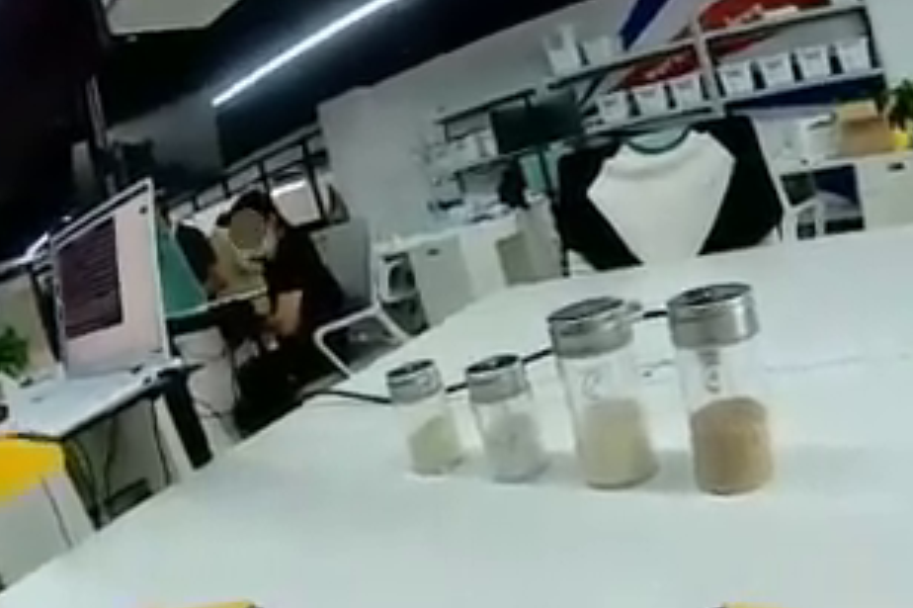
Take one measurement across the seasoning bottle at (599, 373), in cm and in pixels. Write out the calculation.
Physical size: about 12.9 cm
Edge pixels: (589, 301), (616, 489)
Apparent size = sqrt((616 - 589)^2 + (489 - 301)^2) = 190 px
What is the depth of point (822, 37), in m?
3.963
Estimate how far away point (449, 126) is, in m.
5.816
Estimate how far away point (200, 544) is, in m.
0.488
